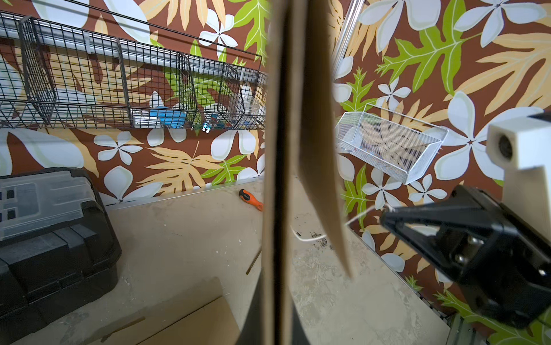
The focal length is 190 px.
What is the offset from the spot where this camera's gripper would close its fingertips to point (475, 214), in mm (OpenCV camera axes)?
(174, -15, 71)

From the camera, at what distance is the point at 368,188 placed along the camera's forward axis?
0.74 meters

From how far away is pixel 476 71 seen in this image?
18.76 inches

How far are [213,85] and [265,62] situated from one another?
0.598 ft

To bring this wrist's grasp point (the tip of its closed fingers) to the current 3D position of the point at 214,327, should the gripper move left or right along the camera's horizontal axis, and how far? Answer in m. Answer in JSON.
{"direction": "left", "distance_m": 0.118}

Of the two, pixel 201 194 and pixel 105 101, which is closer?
pixel 105 101

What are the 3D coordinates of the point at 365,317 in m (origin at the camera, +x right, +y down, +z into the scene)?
(0.233, 0.351, 0.488)

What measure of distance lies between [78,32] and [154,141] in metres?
0.26

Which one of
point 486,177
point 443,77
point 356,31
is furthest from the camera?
point 356,31

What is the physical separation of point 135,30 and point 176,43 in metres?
0.08

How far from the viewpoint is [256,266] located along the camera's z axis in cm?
51.5

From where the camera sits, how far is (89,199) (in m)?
0.33

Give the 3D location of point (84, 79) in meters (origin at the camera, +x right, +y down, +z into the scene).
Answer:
(-0.390, -0.174, 0.396)

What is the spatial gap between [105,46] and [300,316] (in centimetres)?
66.7

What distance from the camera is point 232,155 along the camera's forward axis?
0.74 m

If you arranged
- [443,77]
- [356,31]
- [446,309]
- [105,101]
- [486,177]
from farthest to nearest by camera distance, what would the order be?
[356,31]
[446,309]
[443,77]
[486,177]
[105,101]

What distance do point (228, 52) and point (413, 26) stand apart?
54.6 cm

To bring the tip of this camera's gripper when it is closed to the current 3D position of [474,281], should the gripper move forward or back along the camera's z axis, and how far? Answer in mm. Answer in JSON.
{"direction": "forward", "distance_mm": 67}

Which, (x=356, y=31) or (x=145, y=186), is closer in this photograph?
(x=145, y=186)

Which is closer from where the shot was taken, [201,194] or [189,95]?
[189,95]

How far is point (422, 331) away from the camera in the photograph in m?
0.50

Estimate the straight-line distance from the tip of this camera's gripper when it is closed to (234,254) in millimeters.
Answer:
473

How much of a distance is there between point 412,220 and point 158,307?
18.45 inches

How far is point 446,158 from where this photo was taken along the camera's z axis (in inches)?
21.34

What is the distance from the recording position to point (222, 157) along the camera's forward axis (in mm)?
718

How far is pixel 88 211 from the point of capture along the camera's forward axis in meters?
0.31

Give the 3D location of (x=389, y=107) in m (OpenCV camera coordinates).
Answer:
(0.388, -0.193, 0.644)
